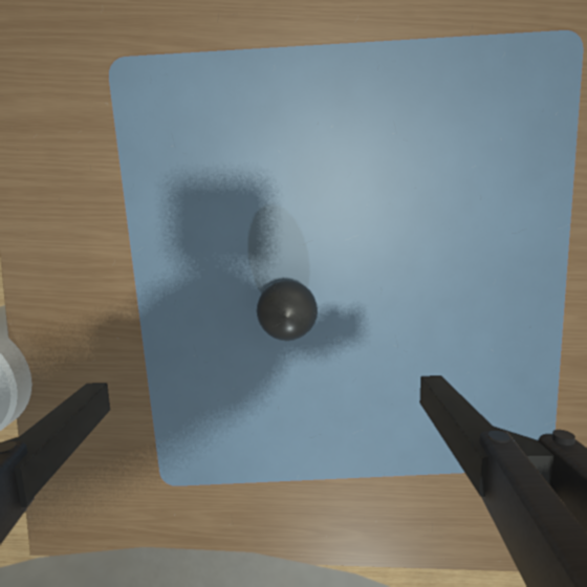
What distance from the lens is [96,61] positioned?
29.4 cm

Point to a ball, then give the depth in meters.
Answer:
(286, 310), 0.284 meters

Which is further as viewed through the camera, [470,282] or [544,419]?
[544,419]

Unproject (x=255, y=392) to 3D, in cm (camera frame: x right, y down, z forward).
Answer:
(-3.0, 7.7, 34.1)

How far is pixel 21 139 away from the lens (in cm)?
30.4

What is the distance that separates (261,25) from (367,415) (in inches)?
11.45

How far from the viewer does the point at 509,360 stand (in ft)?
1.097

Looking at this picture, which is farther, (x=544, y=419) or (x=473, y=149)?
(x=544, y=419)

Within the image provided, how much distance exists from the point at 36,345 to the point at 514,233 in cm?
36.7

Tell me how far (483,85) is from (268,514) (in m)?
0.364

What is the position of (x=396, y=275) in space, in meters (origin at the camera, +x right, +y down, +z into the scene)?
(0.076, -0.014, 0.321)

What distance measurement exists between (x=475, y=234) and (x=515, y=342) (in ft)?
0.294

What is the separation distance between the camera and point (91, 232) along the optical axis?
1.039ft

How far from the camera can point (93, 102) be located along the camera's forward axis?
29.9 cm

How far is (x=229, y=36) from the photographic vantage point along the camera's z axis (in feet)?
0.952

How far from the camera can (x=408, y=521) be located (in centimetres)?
36.5

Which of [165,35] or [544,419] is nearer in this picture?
[165,35]

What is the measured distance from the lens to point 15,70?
0.968 feet
